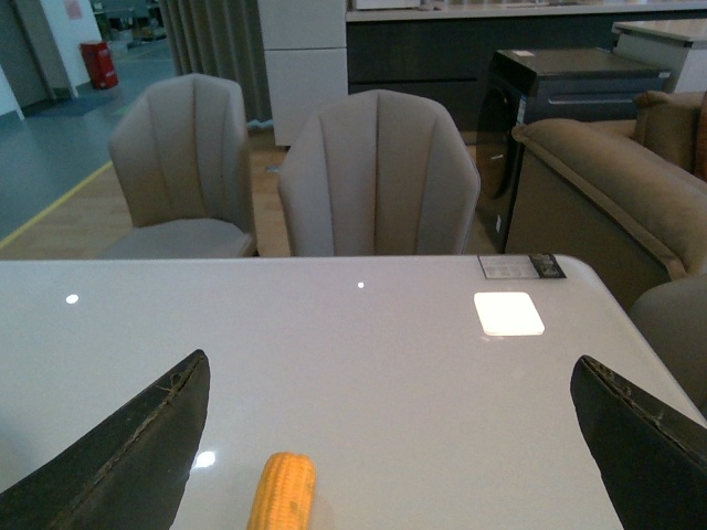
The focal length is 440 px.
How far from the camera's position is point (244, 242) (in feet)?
4.70

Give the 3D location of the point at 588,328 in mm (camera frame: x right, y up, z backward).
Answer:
(345, -86, -644)

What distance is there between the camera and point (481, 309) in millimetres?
684

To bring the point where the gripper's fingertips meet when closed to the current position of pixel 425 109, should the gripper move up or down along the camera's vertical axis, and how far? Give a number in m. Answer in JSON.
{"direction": "up", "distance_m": 0.384}

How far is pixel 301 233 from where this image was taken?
3.317 feet

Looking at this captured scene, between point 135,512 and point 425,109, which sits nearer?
point 135,512

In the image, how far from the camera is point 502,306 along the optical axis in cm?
69.1

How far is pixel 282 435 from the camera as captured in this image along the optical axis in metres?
0.48

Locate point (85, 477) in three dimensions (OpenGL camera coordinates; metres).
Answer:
(-0.039, -0.030, -0.063)

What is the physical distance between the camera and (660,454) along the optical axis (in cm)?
7.5

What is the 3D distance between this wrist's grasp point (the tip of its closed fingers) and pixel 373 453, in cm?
40.6

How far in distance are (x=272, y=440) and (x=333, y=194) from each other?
25.95 inches

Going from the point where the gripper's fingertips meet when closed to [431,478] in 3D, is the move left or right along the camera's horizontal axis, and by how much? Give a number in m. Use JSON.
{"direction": "right", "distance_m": 0.071}

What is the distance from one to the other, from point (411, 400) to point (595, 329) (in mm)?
315

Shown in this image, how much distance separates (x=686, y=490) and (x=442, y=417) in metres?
0.47

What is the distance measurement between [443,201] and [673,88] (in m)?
1.30

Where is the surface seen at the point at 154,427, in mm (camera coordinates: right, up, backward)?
(-35, -27, -76)

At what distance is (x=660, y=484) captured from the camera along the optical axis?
0.07 meters

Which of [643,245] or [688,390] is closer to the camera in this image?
[688,390]

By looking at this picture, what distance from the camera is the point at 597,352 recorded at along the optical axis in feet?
1.98

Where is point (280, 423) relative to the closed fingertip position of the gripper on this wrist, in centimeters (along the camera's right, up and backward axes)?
(-9.2, -15.3, -40.2)

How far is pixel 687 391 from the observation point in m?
0.56

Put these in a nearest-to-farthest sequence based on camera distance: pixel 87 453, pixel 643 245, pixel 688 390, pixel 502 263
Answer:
pixel 87 453 < pixel 688 390 < pixel 502 263 < pixel 643 245

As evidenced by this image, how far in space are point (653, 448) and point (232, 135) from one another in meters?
1.32

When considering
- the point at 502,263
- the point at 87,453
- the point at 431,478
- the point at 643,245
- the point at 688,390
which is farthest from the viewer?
the point at 643,245

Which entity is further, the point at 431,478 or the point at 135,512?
the point at 431,478

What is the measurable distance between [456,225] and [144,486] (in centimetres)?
94.5
